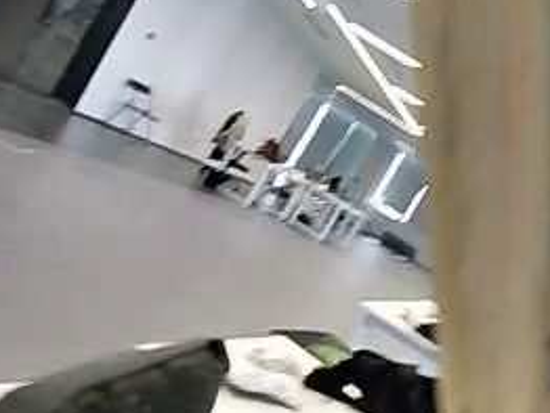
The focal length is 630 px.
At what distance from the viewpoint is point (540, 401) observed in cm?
7.2

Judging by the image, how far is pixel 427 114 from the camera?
0.239 feet

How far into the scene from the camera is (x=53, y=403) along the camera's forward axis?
74 millimetres

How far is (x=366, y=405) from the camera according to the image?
952 mm

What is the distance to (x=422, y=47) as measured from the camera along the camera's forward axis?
7.0 cm

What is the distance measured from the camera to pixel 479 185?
0.071m

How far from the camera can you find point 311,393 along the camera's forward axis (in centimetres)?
97.8
